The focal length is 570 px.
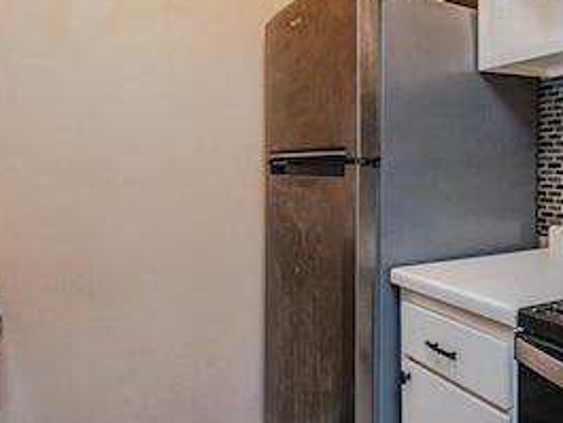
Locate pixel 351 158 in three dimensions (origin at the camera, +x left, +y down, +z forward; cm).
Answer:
(-20, -15, 155)

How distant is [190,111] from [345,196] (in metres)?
0.80

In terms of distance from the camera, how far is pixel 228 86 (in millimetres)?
2175

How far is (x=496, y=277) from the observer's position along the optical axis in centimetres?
137

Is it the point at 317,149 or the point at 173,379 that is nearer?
the point at 317,149

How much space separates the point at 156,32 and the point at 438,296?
4.47ft

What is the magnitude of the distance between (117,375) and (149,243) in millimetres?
436

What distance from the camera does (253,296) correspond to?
226 cm

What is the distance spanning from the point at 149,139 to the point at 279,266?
62 centimetres

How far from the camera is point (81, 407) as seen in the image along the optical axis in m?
2.13

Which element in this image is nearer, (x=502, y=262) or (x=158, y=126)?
(x=502, y=262)

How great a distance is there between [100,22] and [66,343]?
3.40 ft

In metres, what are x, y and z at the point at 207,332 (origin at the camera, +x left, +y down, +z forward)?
(0.23, 0.42, 2.23)

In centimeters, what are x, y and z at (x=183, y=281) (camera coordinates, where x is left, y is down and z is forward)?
(31, 23, 218)

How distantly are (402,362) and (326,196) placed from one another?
0.51 meters

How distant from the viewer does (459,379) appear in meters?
1.29

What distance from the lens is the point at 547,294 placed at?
45.7 inches

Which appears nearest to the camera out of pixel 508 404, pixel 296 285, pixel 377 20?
pixel 508 404

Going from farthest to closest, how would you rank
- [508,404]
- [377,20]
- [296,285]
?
[296,285] → [377,20] → [508,404]

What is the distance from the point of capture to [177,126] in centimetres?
213

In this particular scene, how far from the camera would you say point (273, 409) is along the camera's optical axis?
2167 mm

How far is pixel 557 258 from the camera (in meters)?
1.60

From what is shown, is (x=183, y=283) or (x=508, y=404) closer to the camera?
(x=508, y=404)
